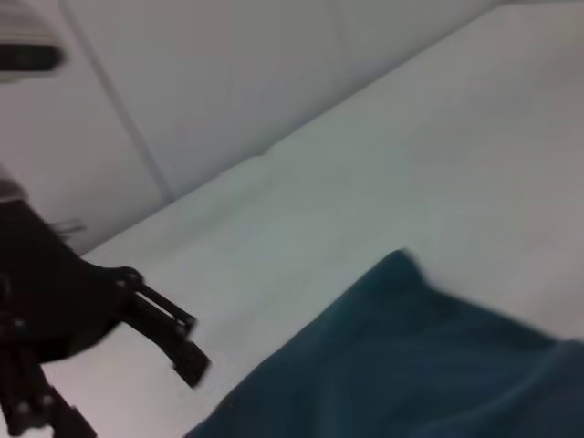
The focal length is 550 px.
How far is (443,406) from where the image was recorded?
361 millimetres

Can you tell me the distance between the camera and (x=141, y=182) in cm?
79.8

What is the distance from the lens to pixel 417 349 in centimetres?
40.8

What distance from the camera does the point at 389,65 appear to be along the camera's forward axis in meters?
0.953

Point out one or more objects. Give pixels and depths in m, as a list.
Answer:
- shirt (428,365): 0.393 m

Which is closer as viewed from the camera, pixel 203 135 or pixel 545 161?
pixel 545 161

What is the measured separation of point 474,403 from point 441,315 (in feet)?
0.282

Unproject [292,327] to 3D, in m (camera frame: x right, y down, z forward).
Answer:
(-0.004, 0.092, 0.477)

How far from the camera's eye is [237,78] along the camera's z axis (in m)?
0.820

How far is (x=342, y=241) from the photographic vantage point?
563 mm

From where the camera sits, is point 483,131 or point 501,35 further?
point 501,35

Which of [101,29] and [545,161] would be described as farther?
[101,29]

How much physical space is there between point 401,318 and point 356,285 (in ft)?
0.217

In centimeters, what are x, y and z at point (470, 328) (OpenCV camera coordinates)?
(12.7, 7.9, 40.7)

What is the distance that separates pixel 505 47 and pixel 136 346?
2.285 feet

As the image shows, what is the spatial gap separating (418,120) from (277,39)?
0.828 ft

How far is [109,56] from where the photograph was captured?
724 millimetres

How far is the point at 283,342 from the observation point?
462 mm
